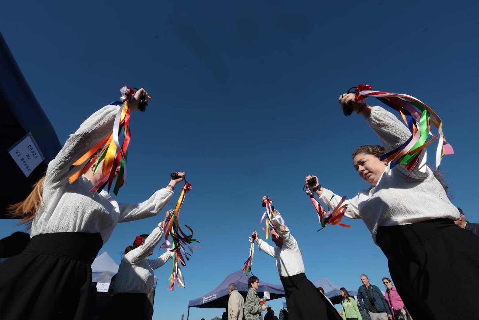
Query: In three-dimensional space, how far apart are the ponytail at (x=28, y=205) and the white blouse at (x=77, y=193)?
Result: 0.7 ft
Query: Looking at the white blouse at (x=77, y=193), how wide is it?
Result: 1.7 ft
